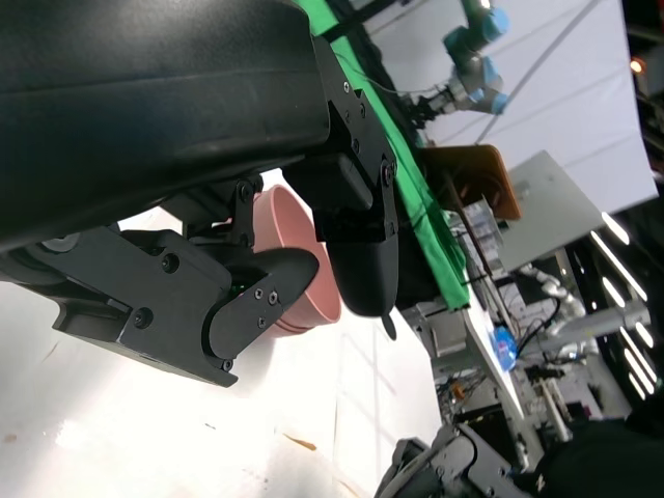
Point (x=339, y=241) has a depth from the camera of 6 inches.
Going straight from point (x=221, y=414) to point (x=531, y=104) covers 91 inches.
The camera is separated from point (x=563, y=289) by 104 inches.
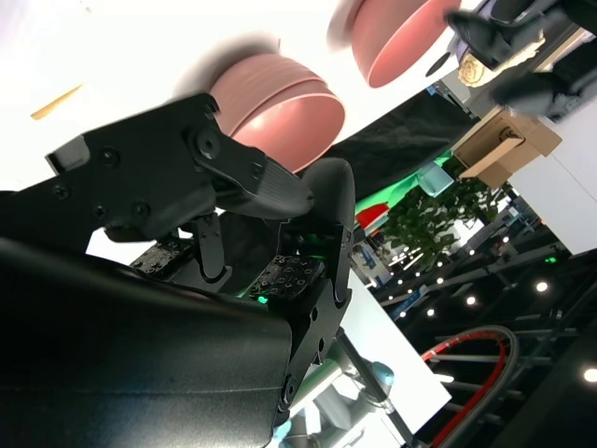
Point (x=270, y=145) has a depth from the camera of 16 inches.
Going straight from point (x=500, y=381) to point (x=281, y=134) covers 173 inches.
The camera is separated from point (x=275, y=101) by 11 inches.
